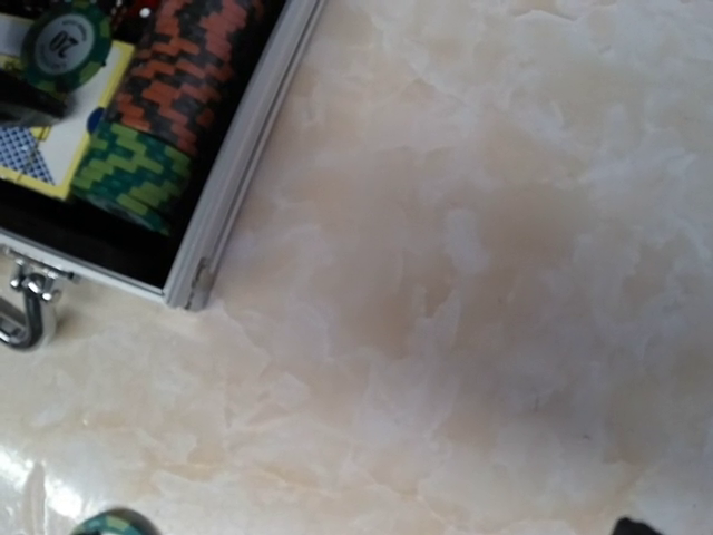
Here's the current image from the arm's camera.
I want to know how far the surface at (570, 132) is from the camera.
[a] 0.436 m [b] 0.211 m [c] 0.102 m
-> b
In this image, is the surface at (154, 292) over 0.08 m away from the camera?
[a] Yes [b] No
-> a
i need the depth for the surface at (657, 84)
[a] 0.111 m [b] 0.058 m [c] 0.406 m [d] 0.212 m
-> d
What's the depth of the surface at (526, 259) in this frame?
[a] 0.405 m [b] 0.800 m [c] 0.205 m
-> c
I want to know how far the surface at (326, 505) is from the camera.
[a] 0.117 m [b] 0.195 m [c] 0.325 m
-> b
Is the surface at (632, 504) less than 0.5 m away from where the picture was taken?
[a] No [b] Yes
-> b
